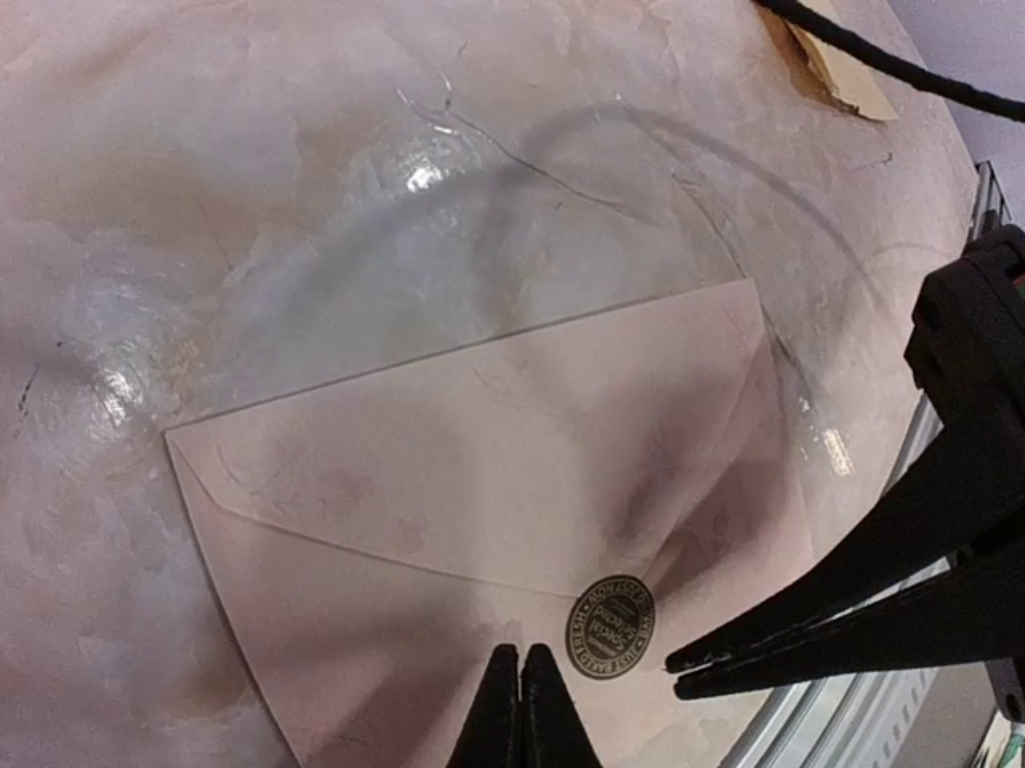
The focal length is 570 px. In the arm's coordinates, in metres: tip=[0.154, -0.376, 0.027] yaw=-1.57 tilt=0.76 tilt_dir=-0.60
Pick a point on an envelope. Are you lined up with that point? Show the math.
Envelope: at (407, 519)
Spot straight below the gripper: (475, 637)
Error right in the image ≈ -0.014 m
Error up in the image ≈ 0.027 m
Image right, in the arm's axes = (cos(yaw), sin(yaw)) = (cos(-1.57), sin(-1.57)) = (0.001, -1.000)
Image up, in the arm's axes = (-sin(yaw), cos(yaw)) = (1.000, 0.001)
Move = error right × image right + error up × image up = -0.014 × (0.001, -1.000) + 0.027 × (1.000, 0.001) = (0.027, 0.014) m
New position = tip + move = (0.154, -0.376) + (0.027, 0.014) = (0.181, -0.362) m
Length of the move = √(0.027² + 0.014²) = 0.030 m
Lined up (within 0.02 m)? 0.030 ≥ 0.02, so no
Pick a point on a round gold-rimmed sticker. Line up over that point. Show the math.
Round gold-rimmed sticker: at (610, 628)
Spot straight below the gripper: (475, 637)
Error right in the image ≈ 0.036 m
Error up in the image ≈ -0.004 m
Image right, in the arm's axes = (cos(yaw), sin(yaw)) = (cos(-1.57), sin(-1.57)) = (0.001, -1.000)
Image up, in the arm's axes = (-sin(yaw), cos(yaw)) = (1.000, 0.001)
Move = error right × image right + error up × image up = 0.036 × (0.001, -1.000) + (-0.004) × (1.000, 0.001) = (-0.004, -0.036) m
New position = tip + move = (0.154, -0.376) + (-0.004, -0.036) = (0.150, -0.412) m
Length of the move = √((-0.004)² + (-0.036)²) = 0.036 m
Lined up before the move (within 0.02 m)? 0.036 ≥ 0.02, so no
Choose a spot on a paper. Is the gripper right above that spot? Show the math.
Paper: at (849, 80)
Spot straight below the gripper: (475, 637)
Error right in the image ≈ 0.214 m
Error up in the image ≈ 0.230 m
Image right, in the arm's axes = (cos(yaw), sin(yaw)) = (cos(-1.57), sin(-1.57)) = (0.001, -1.000)
Image up, in the arm's axes = (-sin(yaw), cos(yaw)) = (1.000, 0.001)
Move = error right × image right + error up × image up = 0.214 × (0.001, -1.000) + 0.230 × (1.000, 0.001) = (0.230, -0.214) m
New position = tip + move = (0.154, -0.376) + (0.230, -0.214) = (0.384, -0.590) m
Length of the move = √(0.230² + (-0.214)²) = 0.314 m
Lined up (within 0.02 m)? 0.314 ≥ 0.02, so no
